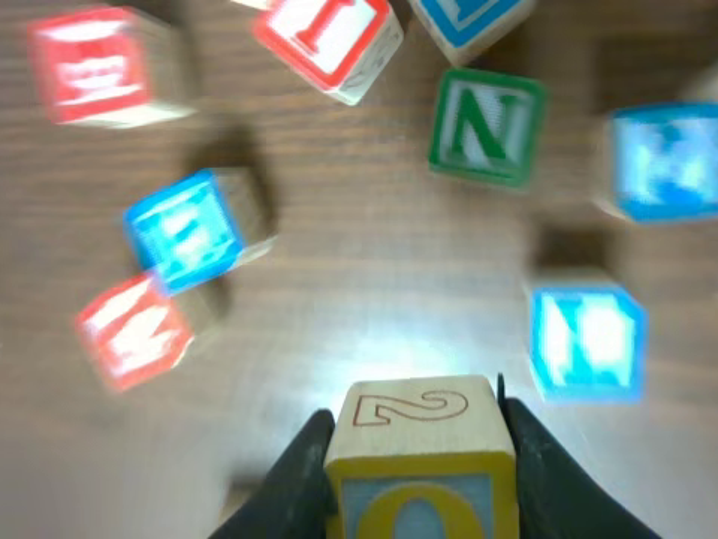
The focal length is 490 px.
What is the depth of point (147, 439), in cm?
21.1
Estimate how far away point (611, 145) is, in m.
0.142
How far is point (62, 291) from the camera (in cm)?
20.2
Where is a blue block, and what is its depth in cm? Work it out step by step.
Location: (189, 244)
Opposite edges: (163, 189), (207, 281)
Apparent size = √((207 - 163)² + (281 - 189)²) = 102 px
Real size ≈ 3.2 cm
Distance from the camera = focal length × real size / apparent size = 490 × 3.2 / 102 = 15.4 cm
